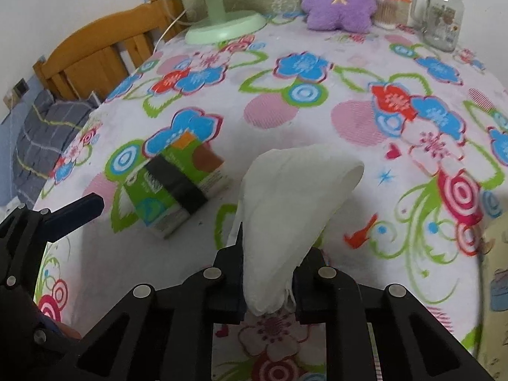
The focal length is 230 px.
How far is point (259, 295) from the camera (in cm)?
7.5
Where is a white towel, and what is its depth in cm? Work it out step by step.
Position in the image: (292, 191)
Opposite edges: (243, 281), (321, 144)
Apparent size = sqrt((321 - 243)^2 + (281 - 144)^2) = 158 px
Actual size: about 6.0 cm
Depth = focal length * actual size / apparent size = 230 * 6.0 / 158 = 8.7 cm
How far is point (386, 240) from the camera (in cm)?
13.0
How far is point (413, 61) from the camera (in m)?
0.27
